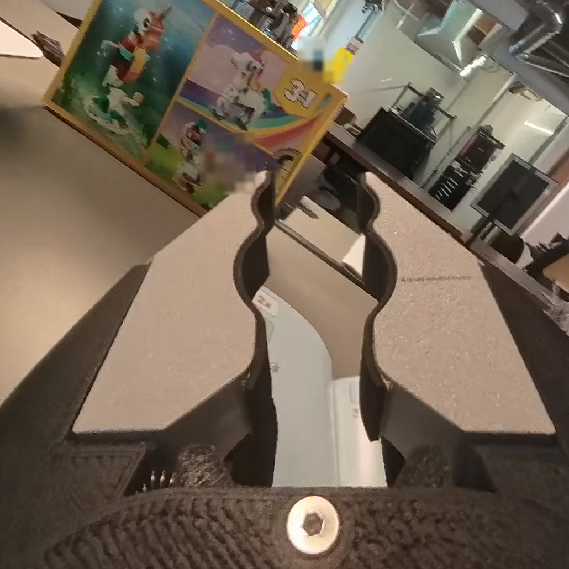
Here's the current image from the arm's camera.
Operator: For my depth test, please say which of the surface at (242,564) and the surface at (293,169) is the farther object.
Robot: the surface at (293,169)
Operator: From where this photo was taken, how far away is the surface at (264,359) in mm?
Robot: 78 millimeters
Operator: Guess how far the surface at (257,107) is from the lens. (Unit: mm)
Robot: 311 millimeters
